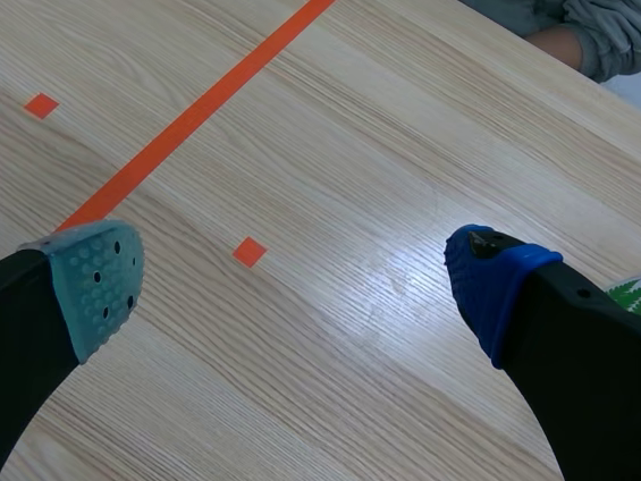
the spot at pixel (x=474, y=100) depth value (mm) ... 451
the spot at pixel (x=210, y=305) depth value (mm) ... 335
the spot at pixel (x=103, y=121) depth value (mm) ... 379
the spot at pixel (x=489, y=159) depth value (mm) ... 425
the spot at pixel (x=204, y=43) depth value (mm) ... 427
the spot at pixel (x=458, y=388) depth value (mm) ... 339
